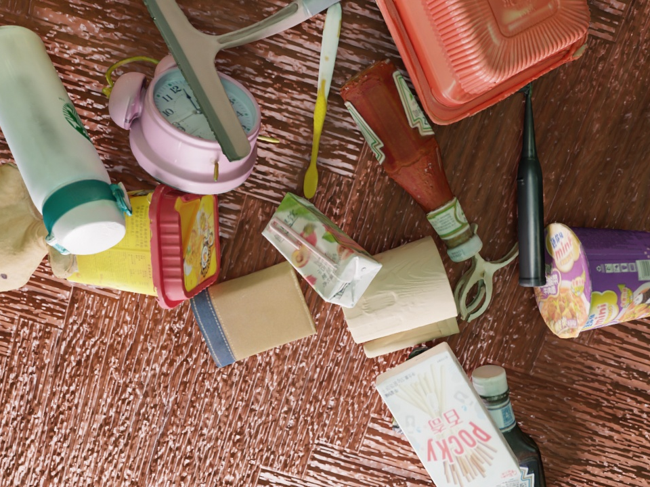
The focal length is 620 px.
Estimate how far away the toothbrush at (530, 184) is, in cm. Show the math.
Edges: (526, 85), (533, 287)
Actual size across the view ≈ 19.9 cm
Size in pixels = √((533 − 526)² + (287 − 85)²) = 202 px
Distance from the camera = focal length × actual size / size in pixels = 620 × 19.9 / 202 = 61.1 cm
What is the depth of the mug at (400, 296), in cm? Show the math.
Edges: (344, 317), (449, 282)
Actual size across the view ≈ 11.3 cm
Size in pixels = √((449 − 344)² + (317 − 282)²) = 111 px
Distance from the camera = focal length × actual size / size in pixels = 620 × 11.3 / 111 = 63.1 cm
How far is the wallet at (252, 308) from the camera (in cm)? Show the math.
Edges: (200, 332), (303, 295)
Actual size across the view ≈ 11.5 cm
Size in pixels = √((303 − 200)² + (332 − 295)²) = 109 px
Distance from the camera = focal length × actual size / size in pixels = 620 × 11.5 / 109 = 65.4 cm
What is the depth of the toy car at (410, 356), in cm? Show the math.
Edges: (421, 344), (393, 430)
Actual size across the view ≈ 9.7 cm
Size in pixels = √((421 − 393)² + (430 − 344)²) = 90 px
Distance from the camera = focal length × actual size / size in pixels = 620 × 9.7 / 90 = 66.8 cm
